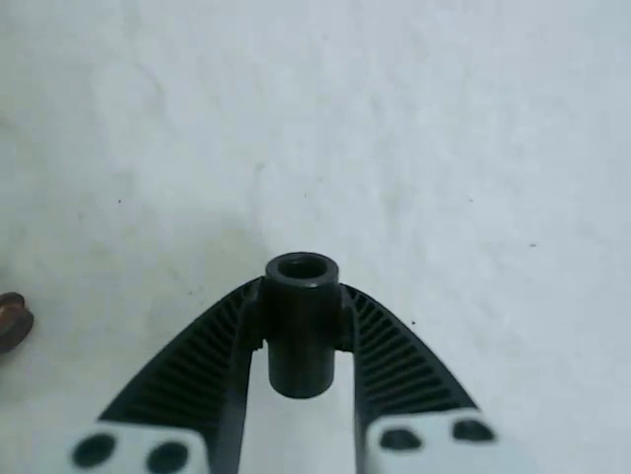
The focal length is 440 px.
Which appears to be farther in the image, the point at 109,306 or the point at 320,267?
the point at 109,306

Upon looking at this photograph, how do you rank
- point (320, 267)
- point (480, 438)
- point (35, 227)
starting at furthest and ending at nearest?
point (35, 227), point (320, 267), point (480, 438)

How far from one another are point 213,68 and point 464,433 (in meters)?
0.157

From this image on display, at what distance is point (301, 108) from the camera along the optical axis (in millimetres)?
181

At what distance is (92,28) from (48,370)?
13.3cm

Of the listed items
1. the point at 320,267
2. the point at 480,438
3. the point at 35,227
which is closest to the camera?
the point at 480,438

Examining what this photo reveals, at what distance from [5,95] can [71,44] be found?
31mm

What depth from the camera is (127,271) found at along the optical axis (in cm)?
17.3

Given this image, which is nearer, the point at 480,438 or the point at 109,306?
the point at 480,438

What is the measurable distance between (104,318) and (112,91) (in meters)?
0.088

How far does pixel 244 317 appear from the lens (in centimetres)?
11.6

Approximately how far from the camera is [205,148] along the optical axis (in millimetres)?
177

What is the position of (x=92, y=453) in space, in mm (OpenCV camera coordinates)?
(-39, 36, 75)

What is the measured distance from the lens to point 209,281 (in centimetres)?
17.6

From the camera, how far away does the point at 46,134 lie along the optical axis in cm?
17.1

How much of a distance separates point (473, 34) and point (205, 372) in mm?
171

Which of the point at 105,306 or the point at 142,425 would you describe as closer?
the point at 142,425

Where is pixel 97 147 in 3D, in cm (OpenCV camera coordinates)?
(-8.8, -3.5, 17.3)

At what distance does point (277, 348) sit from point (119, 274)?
0.081 metres

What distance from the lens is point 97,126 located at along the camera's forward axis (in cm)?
17.3

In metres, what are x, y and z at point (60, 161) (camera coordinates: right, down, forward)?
(-0.101, -0.029, 0.171)

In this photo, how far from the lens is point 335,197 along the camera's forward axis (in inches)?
7.16

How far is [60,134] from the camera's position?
0.561 ft
